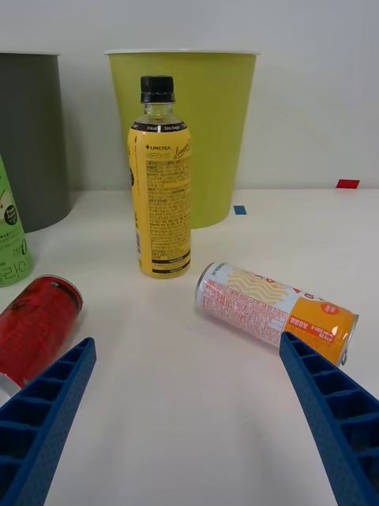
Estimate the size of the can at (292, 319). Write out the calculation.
Actual span ≈ 13.1 cm
Edge pixels: (197, 284), (348, 341)
Span in pixels = √((348 − 197)² + (341 − 284)²) = 161 px
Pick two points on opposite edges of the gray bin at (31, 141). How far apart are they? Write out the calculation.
Actual span ≈ 22.6 cm
Edge pixels: (24, 53), (39, 228)
Span in pixels = √((39 − 24)² + (228 − 53)²) = 176 px
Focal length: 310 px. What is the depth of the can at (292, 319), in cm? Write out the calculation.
Distance from the camera = focal length × actual span / span in pixels = 310 × 13.1 / 161 = 25.2 cm
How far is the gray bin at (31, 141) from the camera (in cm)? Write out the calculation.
Distance from the camera = focal length × actual span / span in pixels = 310 × 22.6 / 176 = 39.8 cm
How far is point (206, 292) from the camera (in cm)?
28.3
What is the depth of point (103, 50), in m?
0.487
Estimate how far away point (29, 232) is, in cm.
46.0
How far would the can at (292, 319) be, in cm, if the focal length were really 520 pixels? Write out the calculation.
Distance from the camera = focal length × actual span / span in pixels = 520 × 13.1 / 161 = 42.3 cm
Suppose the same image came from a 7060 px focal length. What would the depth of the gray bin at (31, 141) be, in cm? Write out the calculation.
Distance from the camera = focal length × actual span / span in pixels = 7060 × 22.6 / 176 = 906.6 cm
